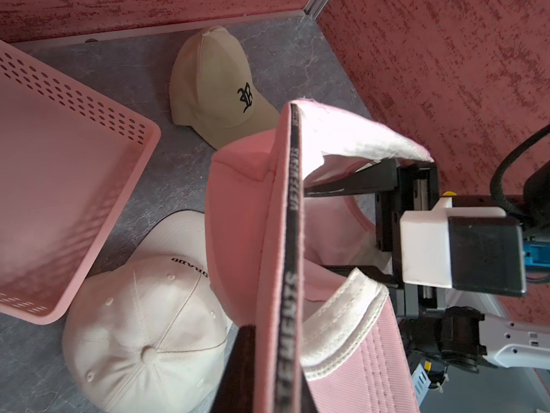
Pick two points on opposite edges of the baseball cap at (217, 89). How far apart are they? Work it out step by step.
Physical size ≈ 16.1 cm
Opposite edges: (171, 115), (251, 72)
Size in pixels = √((251 − 171)² + (115 − 72)²) = 91 px
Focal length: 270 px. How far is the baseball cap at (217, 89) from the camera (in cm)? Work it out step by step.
Distance from the camera = focal length × physical size ÷ size in pixels = 270 × 16.1 ÷ 91 = 47.8 cm
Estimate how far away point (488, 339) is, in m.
0.419
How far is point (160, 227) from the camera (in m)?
0.426
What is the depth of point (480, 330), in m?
0.431
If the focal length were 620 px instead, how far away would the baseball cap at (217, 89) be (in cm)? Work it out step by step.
Distance from the camera = focal length × physical size ÷ size in pixels = 620 × 16.1 ÷ 91 = 109.7 cm
